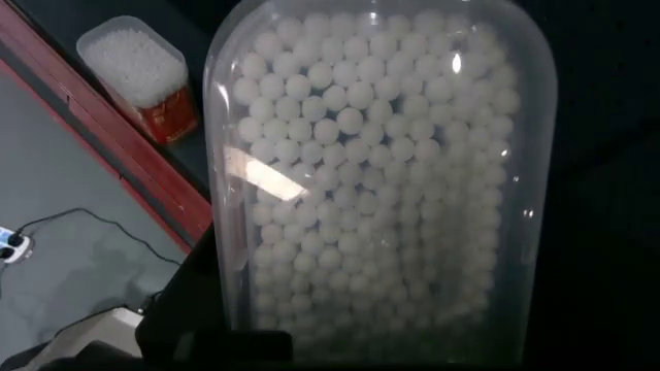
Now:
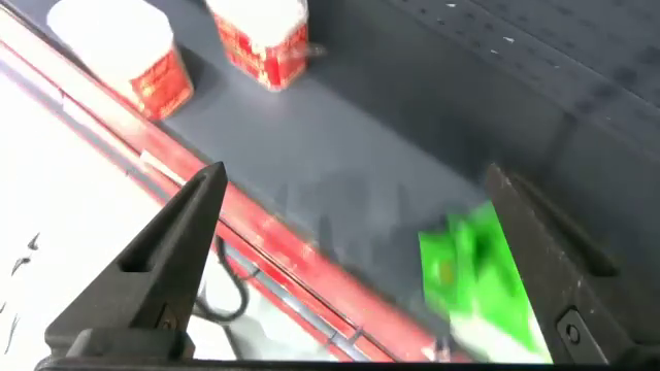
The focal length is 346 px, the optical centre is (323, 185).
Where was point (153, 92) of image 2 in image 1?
[162, 121]
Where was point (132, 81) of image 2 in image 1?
[142, 109]
